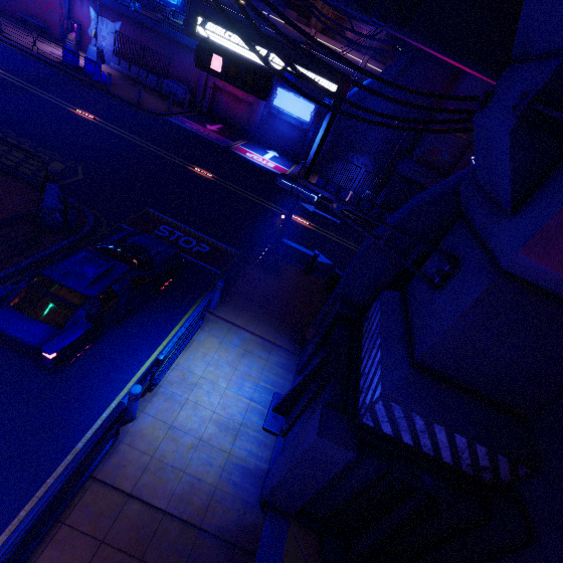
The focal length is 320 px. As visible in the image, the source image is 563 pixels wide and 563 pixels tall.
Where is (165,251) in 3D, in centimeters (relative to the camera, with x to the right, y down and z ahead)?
(-350, -92, 986)

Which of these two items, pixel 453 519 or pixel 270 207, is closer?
pixel 453 519

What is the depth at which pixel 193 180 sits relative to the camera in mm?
17200

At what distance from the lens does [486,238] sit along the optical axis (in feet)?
14.7

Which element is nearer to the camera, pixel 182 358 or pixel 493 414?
pixel 493 414

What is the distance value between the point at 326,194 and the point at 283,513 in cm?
632

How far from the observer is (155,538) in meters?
5.77

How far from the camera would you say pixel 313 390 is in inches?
272

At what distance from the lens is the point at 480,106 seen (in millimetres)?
4534

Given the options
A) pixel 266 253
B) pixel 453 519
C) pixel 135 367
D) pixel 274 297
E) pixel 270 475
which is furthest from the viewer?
pixel 266 253

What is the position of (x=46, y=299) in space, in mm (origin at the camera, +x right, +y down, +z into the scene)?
(-4859, 351, 6869)

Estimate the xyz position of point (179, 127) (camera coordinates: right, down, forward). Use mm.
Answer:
(-7247, -11069, 22839)

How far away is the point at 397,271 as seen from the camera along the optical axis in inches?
295

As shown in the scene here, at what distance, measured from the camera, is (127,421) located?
6978mm

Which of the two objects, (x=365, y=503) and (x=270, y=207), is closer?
(x=365, y=503)

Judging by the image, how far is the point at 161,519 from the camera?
5.99 m

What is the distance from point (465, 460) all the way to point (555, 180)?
4.52 metres

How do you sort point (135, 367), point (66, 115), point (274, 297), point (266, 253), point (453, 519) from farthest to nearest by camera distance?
1. point (66, 115)
2. point (266, 253)
3. point (274, 297)
4. point (135, 367)
5. point (453, 519)

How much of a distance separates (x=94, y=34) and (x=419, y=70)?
25.8m

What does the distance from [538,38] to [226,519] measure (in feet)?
28.9

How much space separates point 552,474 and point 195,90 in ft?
103

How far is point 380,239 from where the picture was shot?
528cm

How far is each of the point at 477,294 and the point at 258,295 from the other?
818 centimetres
